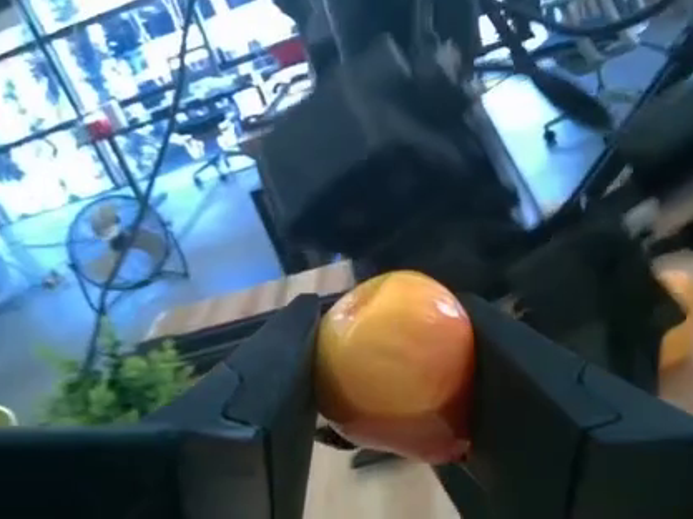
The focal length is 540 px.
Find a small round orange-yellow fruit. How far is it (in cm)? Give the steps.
Position in the image: (394, 356)
Opposite edges: (389, 452), (401, 271)
Size in pixels = √((401 − 389)² + (452 − 271)²) = 181 px
Real size ≈ 3.0 cm
Distance from the camera = focal length × real size / size in pixels = 540 × 3.0 / 181 = 9.0 cm
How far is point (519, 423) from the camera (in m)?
0.074
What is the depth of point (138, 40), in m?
4.377
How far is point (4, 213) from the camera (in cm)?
482.8
